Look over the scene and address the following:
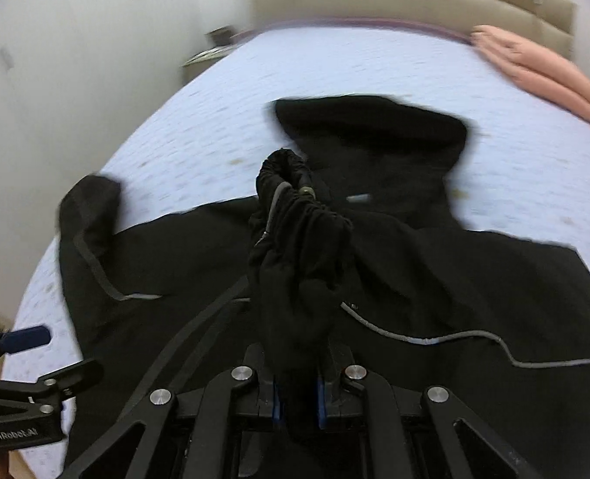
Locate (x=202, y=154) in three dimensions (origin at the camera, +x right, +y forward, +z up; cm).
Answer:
(-17.8, 48.3, 16.5)

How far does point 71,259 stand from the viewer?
0.286 metres

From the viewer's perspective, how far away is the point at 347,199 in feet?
1.037

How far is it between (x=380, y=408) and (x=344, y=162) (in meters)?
0.334

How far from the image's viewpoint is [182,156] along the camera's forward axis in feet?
1.622

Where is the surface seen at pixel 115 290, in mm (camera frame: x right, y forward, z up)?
(-228, 282, -61)

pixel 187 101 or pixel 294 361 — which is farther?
pixel 187 101

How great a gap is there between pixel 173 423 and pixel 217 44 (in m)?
2.262

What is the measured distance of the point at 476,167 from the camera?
0.372 metres

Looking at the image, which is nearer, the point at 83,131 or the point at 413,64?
the point at 413,64

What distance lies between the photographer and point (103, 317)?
252mm

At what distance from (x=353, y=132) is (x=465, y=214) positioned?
19.9cm

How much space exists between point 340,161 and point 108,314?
0.360 meters

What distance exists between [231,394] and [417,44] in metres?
1.381

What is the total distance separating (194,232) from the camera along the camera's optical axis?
12.55 inches

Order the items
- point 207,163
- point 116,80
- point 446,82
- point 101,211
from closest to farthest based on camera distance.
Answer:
point 101,211
point 207,163
point 446,82
point 116,80

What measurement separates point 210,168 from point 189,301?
268 millimetres

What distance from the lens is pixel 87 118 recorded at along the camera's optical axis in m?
0.987

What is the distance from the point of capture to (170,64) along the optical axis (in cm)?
141.6

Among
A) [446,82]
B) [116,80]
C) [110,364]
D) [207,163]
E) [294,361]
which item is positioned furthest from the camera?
[116,80]

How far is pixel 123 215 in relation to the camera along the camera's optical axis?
42.1 cm

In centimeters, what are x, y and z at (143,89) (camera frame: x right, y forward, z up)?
(-93.7, 128.9, 94.9)

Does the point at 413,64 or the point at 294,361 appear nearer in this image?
the point at 294,361
